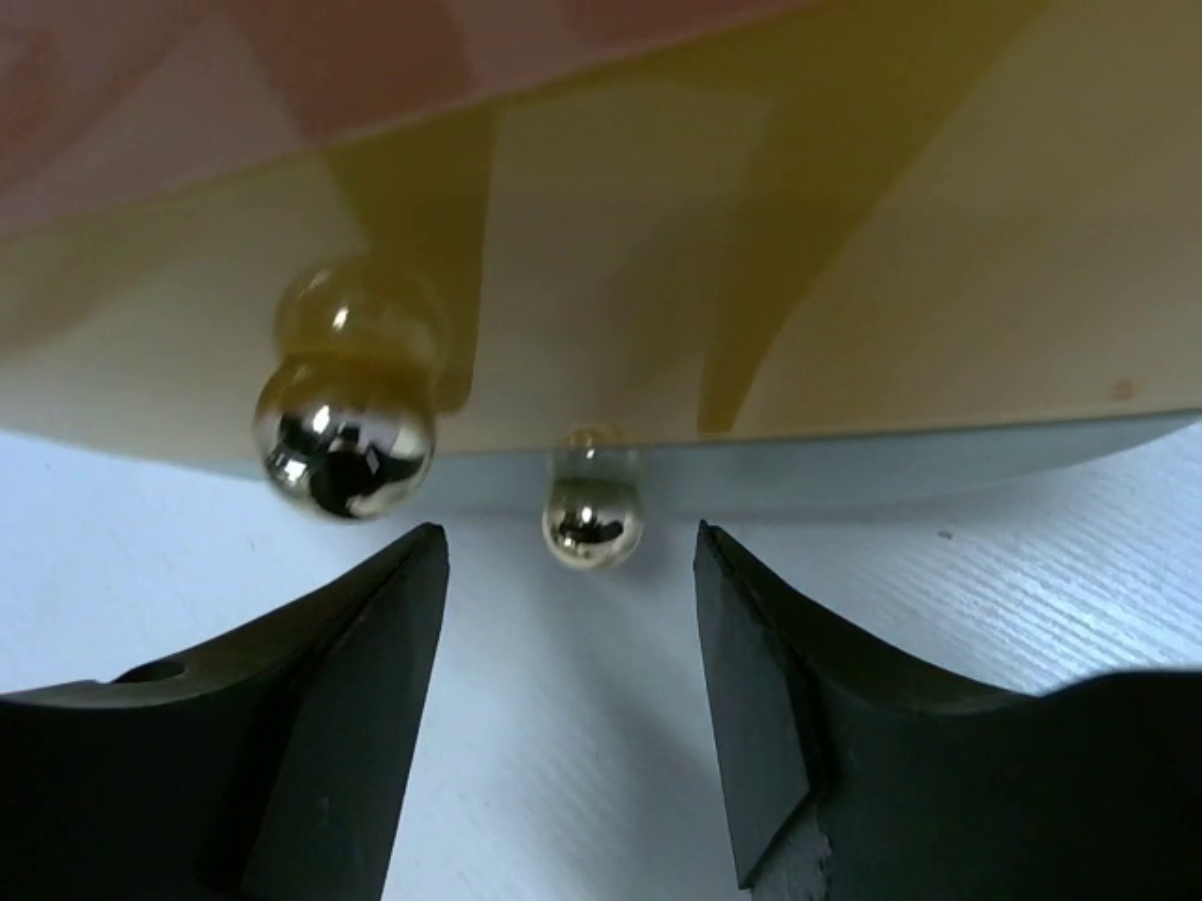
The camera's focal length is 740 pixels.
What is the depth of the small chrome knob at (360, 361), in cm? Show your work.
Actual span ~ 3.1 cm
Edges: (326, 514), (381, 268)
Apparent span = sqrt((381 - 326)**2 + (514 - 268)**2) = 252 px
Distance from the camera = focal length * actual span / apparent span = 740 * 3.1 / 252 = 9.1 cm
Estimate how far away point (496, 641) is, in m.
0.23
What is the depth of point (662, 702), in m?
0.21
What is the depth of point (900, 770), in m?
0.05
